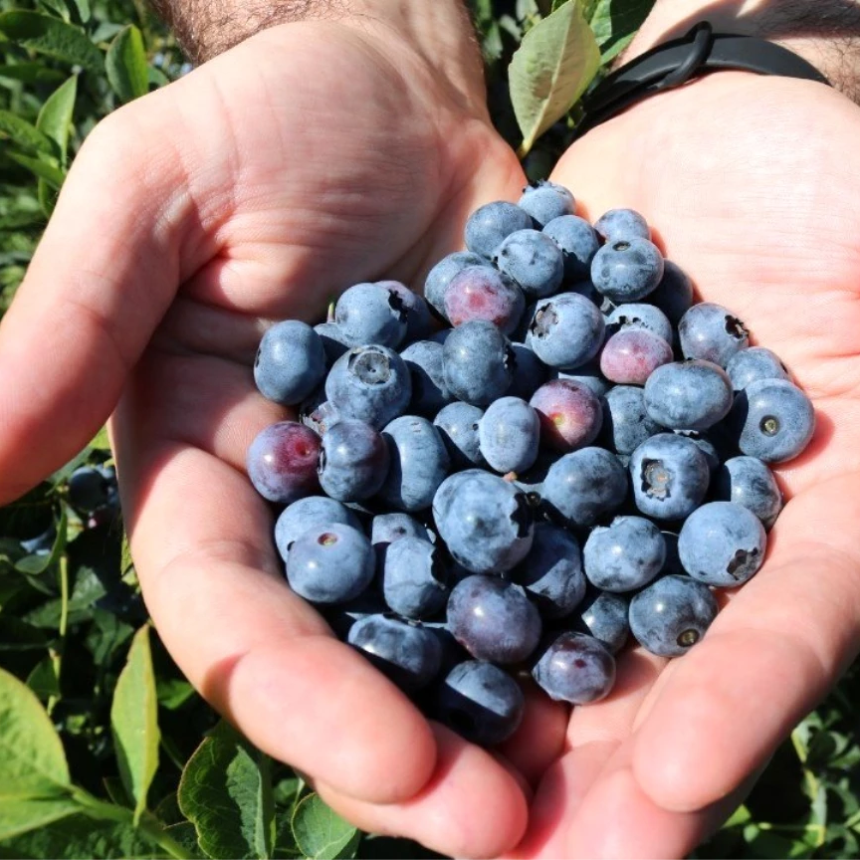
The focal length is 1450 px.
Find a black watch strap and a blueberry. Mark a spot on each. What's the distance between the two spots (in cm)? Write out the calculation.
Black watch strap: pixel (688, 67), depth ≈ 33.7 cm
Blueberry: pixel (483, 521), depth ≈ 24.5 cm
Difference across the image ≈ 10.9 cm
Depth difference = 33.7 - 24.5 = 9.2 cm
Distance = √(difference across the image² + depth difference²) = √(10.9² + 9.2²) = 14.3 cm
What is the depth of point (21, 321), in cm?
23.3
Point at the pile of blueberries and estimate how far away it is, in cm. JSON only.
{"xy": [525, 460], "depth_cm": 26.6}
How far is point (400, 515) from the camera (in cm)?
26.3
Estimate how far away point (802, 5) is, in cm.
38.0
